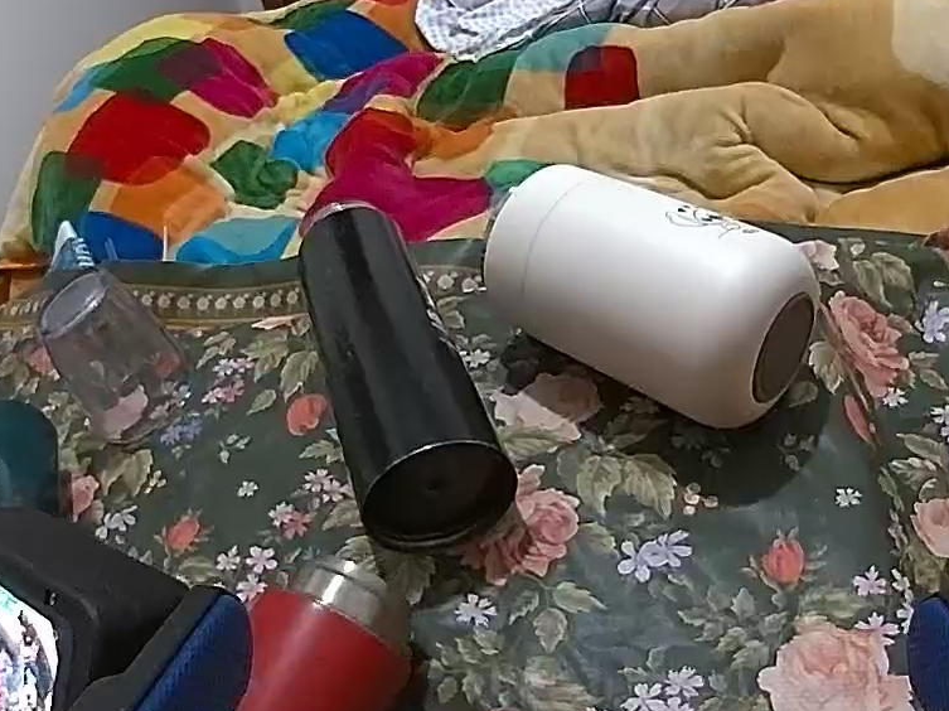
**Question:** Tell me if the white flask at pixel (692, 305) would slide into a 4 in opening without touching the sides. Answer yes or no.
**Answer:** yes

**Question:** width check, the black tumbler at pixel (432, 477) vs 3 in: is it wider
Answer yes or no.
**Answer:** no

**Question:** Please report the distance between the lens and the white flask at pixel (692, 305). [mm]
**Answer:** About 279 mm.

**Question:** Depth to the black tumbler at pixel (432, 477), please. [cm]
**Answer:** The camera is 28 cm from the black tumbler at pixel (432, 477).

